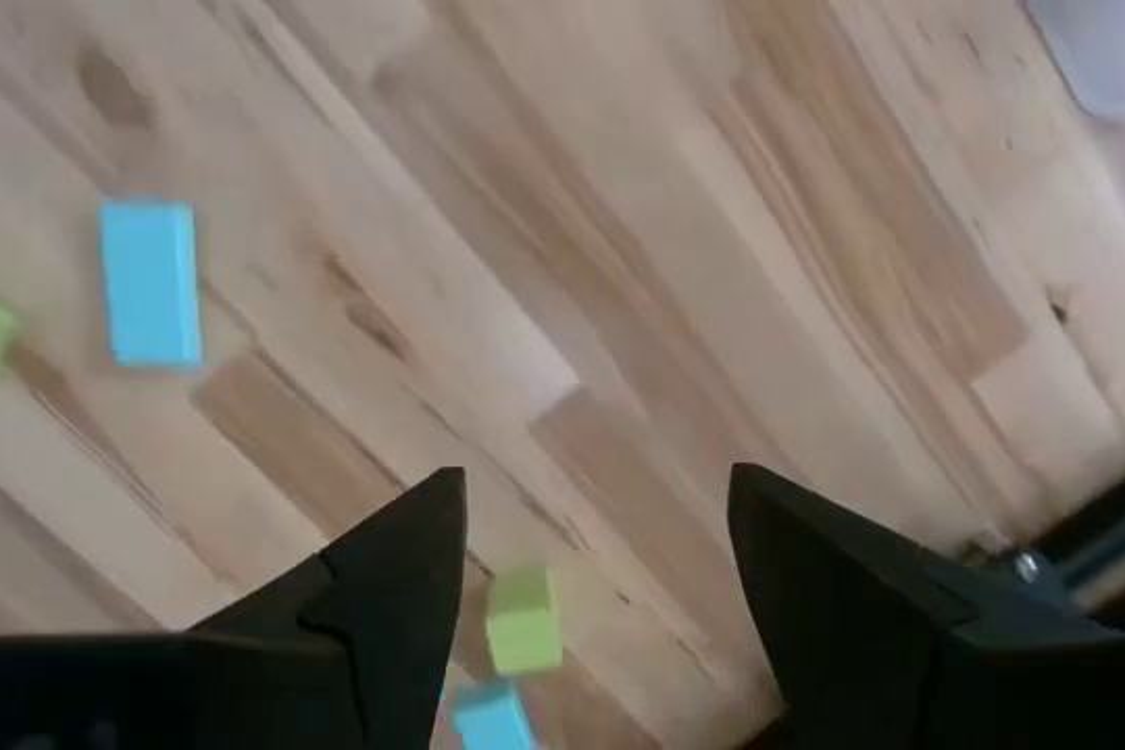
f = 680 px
> Which way could the small lime green cube at 521,603 slide in the image and risk hitting the light blue block at 146,228, left or right?
left
> If the light blue block at 146,228's image x-coordinate (increasing rightward) were mistakenly reported using the small lime green cube at 521,603's, would the value be too small or too large?
too large
> When a scanner sweeps this picture from top to bottom, does it reach the small lime green cube at 521,603 later than the light blue block at 146,228?
yes
